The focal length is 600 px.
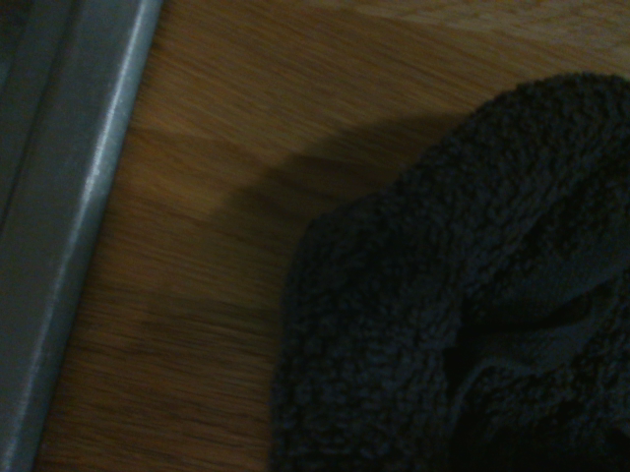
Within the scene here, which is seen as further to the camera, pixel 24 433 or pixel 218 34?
pixel 218 34

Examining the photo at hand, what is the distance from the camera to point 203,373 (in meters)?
0.178

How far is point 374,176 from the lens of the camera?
18.7 centimetres

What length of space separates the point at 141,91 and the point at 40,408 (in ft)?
0.327

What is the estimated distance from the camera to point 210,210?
0.186 metres

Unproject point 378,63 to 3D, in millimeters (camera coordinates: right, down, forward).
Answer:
(20, -54, 193)

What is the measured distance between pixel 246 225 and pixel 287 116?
0.038 metres

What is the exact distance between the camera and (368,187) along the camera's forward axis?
18.6cm

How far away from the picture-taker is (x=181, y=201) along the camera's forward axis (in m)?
0.187

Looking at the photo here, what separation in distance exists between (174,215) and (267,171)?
3.2 centimetres

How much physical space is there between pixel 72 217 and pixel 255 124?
0.062 metres

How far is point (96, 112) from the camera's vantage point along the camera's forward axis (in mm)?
182

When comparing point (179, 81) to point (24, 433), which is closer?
point (24, 433)

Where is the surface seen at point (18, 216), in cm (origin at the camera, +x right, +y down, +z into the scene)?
(-8.7, -0.4, 17.7)

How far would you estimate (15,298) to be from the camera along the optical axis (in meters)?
0.172

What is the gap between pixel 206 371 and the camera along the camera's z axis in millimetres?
178

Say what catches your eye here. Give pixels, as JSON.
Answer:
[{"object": "fuzzy cloth", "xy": [463, 306]}]
